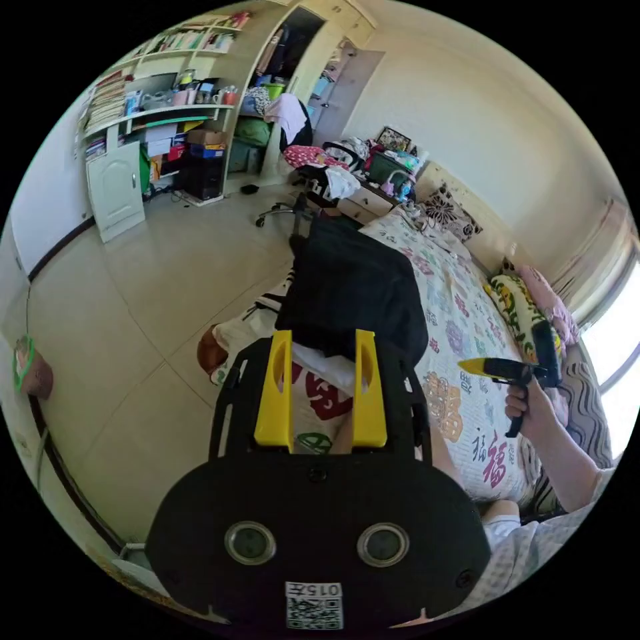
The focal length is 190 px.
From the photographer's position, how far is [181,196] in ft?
4.328

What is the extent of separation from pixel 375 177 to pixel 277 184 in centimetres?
126.8

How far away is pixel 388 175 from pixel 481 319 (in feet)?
5.623

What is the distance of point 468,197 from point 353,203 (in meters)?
1.396

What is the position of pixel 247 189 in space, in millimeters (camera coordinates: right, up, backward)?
(-852, 1539, -1668)

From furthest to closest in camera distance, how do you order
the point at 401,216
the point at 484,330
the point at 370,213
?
the point at 370,213, the point at 401,216, the point at 484,330

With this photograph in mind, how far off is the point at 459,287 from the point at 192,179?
2429 millimetres

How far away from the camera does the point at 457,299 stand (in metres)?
0.768

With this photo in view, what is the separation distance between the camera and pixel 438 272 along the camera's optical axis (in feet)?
2.839

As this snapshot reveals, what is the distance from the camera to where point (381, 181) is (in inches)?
62.47

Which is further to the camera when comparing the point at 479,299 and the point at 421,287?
the point at 479,299

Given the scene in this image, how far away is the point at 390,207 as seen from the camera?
154.4 centimetres

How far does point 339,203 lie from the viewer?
5.796 ft

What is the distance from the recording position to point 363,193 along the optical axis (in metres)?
1.585

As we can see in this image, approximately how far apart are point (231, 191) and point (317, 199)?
995 millimetres

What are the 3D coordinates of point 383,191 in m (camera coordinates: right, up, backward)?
(0.623, 1.398, -1.584)

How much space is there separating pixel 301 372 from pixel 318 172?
3.974 ft

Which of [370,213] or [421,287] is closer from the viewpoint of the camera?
[421,287]

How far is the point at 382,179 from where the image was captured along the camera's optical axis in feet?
5.148

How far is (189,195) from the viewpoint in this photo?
1346 mm

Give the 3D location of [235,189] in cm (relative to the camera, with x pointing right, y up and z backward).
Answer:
(-98.5, 154.3, -162.4)

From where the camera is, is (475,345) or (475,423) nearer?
(475,423)

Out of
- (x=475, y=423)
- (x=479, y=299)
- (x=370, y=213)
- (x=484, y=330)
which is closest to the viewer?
(x=475, y=423)
